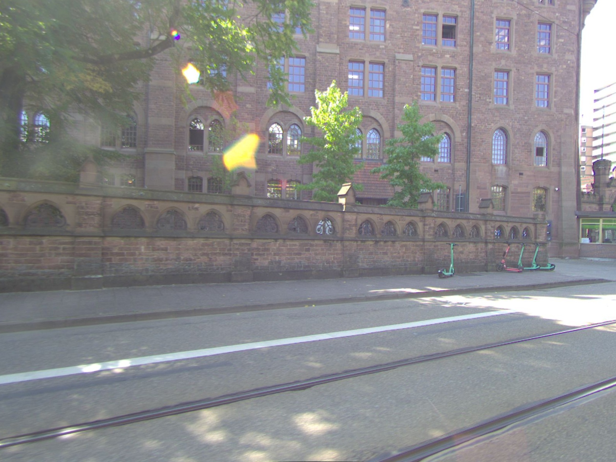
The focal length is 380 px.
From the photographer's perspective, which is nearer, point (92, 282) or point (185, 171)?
point (92, 282)

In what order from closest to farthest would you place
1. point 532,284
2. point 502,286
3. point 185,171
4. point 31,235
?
1. point 31,235
2. point 502,286
3. point 532,284
4. point 185,171

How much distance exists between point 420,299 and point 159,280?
6.24 meters

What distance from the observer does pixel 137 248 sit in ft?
29.7

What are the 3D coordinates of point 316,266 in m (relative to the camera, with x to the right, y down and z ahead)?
(0.26, 1.05, 11.40)

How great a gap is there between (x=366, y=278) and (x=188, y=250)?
5112mm

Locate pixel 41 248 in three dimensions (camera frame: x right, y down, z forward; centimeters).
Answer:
(-560, 37, 819)

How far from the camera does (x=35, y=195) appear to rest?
26.7 ft

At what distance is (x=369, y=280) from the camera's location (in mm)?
11009

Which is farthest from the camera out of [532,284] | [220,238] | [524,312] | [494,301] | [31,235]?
[532,284]

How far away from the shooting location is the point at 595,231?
2499 cm

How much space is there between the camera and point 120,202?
350 inches

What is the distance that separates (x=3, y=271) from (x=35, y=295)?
1020 millimetres

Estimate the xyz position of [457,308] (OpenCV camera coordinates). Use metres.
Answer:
(3.12, 1.54, 7.77)

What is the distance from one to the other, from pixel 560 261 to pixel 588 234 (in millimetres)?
12456

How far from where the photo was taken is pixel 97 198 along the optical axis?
28.2 feet

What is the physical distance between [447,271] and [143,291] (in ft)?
31.9

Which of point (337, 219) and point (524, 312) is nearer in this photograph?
point (524, 312)

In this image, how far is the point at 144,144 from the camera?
2328 cm

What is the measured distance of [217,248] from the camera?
9.95m

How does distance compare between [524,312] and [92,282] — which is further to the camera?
[92,282]

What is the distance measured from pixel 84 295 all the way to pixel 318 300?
4781 mm

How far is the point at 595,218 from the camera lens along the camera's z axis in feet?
82.2
